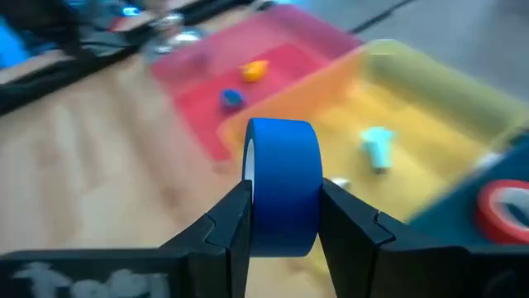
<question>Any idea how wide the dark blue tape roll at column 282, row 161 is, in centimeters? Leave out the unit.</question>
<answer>2.5</answer>
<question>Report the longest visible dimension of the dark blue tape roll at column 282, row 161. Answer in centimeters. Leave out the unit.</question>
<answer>5.4</answer>
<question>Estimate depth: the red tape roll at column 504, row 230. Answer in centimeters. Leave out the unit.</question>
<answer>23.0</answer>
